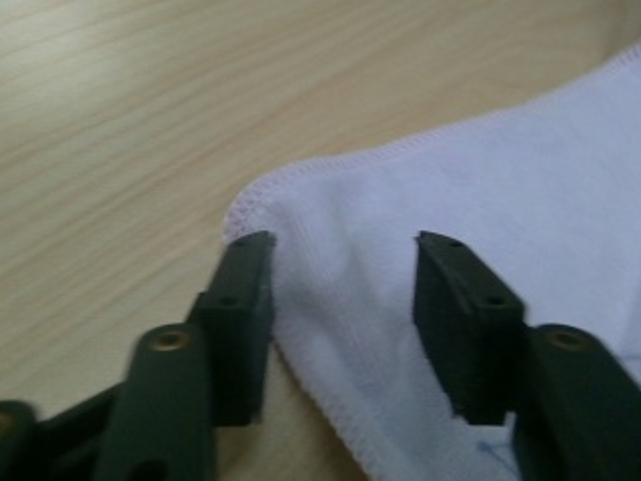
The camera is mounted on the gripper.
<question>Quick check: how far is the spot at pixel (489, 251) from the spot at pixel (419, 451) (cm)?</question>
<answer>5.8cm.</answer>
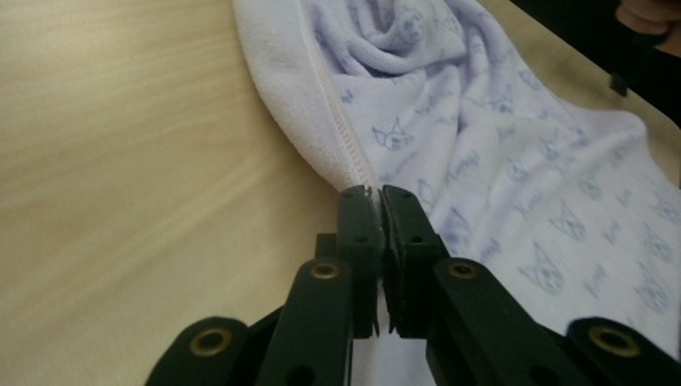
<question>Quick check: how far is the spot at pixel (431, 126) from the spot at pixel (45, 94) (cm)?</question>
<answer>19.6cm.</answer>
